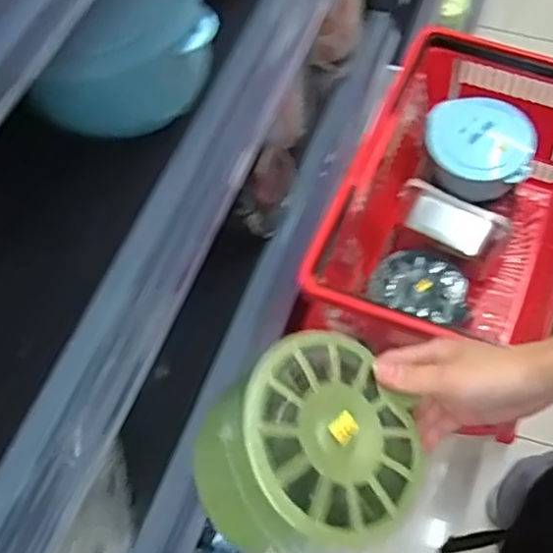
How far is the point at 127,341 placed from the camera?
0.776 m

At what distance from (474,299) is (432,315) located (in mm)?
129

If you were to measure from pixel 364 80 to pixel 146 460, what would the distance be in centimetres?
60.6

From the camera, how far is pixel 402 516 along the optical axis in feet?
1.429

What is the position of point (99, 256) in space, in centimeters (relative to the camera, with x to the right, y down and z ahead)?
(-19.8, -2.5, 82.0)

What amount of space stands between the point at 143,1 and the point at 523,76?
61.4 cm

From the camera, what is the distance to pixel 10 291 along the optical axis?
2.593 feet

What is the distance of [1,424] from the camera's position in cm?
77.0

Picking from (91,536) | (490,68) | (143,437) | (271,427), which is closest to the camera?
(271,427)

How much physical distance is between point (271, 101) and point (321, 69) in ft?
0.472

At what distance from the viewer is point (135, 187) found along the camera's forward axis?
0.811 metres

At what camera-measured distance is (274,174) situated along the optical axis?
793 millimetres

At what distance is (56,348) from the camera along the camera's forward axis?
0.807 meters

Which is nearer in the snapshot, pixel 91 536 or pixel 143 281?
pixel 91 536

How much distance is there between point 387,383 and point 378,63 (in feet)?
2.198

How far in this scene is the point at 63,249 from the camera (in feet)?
2.653

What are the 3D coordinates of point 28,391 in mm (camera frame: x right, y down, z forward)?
(-261, 124, 792)

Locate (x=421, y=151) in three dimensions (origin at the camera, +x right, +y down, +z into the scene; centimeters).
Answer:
(23.1, -19.9, 100.2)

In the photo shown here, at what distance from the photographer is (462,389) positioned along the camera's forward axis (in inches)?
18.12

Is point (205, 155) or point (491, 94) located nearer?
point (205, 155)

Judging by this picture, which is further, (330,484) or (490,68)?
(490,68)

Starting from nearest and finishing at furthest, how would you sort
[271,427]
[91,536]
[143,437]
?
[271,427] < [91,536] < [143,437]

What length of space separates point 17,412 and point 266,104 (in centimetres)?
44.0
